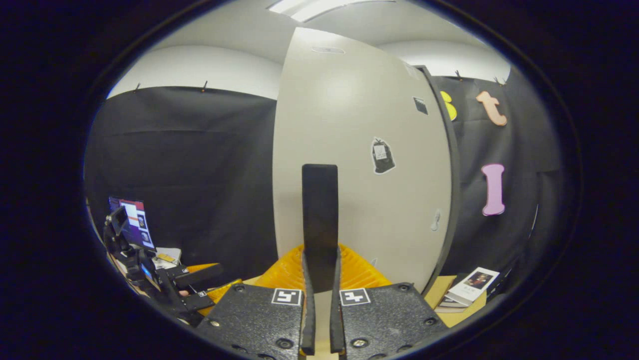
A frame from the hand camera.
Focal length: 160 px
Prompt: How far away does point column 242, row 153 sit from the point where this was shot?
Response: 0.534 metres

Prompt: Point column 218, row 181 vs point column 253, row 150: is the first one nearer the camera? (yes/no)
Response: yes

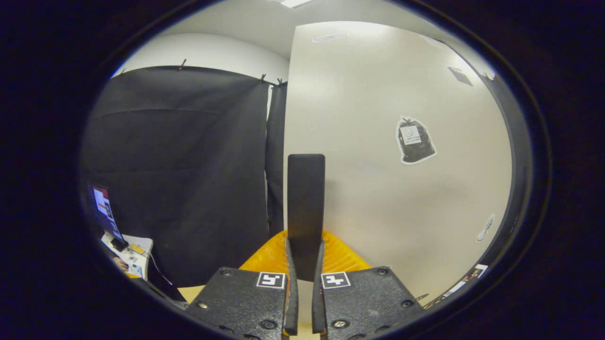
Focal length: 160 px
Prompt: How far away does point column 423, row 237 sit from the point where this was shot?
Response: 0.111 metres

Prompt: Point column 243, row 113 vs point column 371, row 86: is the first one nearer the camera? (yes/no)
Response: no

